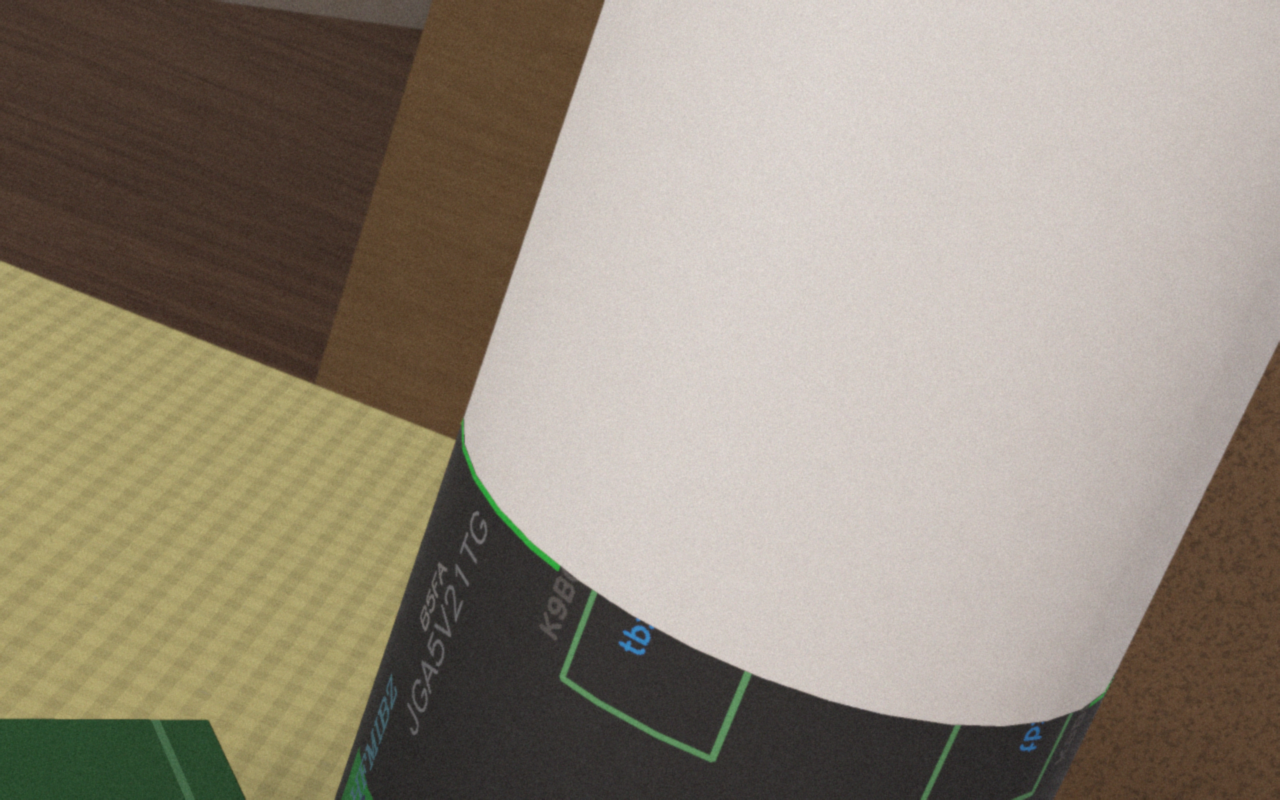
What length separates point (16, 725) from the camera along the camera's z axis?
293 mm

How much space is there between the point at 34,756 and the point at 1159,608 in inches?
37.94

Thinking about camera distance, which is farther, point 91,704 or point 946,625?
point 91,704

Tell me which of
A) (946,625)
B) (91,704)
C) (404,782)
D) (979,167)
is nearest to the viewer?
(979,167)

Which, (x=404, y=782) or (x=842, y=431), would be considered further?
(x=404, y=782)

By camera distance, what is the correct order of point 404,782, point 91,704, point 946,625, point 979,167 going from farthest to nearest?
point 91,704 → point 404,782 → point 946,625 → point 979,167

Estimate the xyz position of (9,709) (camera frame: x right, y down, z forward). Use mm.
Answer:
(-132, 65, 439)

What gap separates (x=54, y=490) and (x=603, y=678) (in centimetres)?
32.6

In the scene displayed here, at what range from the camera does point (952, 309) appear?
8.25 inches

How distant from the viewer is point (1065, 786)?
1219mm

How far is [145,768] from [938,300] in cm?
14.4

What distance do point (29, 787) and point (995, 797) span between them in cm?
13.0

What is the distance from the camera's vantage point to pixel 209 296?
257.3cm

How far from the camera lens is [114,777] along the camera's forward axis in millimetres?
290

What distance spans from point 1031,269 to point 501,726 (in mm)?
82

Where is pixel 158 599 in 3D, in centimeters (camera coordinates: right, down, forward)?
(-11.4, 4.7, 49.6)

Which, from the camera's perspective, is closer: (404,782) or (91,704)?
(404,782)

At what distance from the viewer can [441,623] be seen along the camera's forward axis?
252mm

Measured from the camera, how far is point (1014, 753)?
9.42 inches

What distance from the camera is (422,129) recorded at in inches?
71.49

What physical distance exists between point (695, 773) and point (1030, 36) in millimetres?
88

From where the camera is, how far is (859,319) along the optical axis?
212 millimetres

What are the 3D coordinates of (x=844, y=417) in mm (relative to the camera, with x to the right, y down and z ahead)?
(21, 2, 215)
